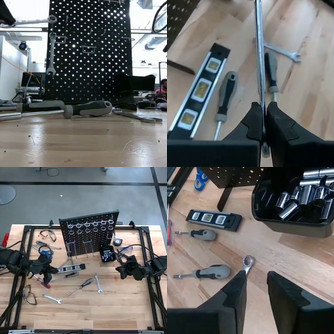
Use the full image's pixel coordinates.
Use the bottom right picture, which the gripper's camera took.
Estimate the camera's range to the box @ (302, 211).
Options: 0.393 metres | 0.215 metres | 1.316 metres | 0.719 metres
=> 0.215 metres
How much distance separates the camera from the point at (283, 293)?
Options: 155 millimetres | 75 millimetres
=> 75 millimetres
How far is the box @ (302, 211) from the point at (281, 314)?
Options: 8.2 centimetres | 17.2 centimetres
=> 17.2 centimetres
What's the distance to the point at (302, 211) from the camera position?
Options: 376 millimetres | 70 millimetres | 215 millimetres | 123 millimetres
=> 215 millimetres
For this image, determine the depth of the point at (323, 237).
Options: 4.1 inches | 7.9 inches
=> 7.9 inches
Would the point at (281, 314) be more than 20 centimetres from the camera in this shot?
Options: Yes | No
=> No
